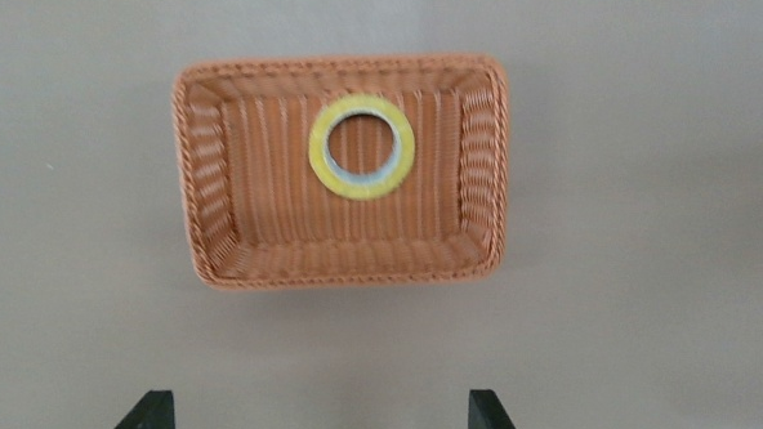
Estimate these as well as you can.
(1) fingertips to the brown basket at <268, 227>, full move in tool frame pls
Roughly is fine.
Solution: 4 inches to the left, 0 inches up and 17 inches forward.
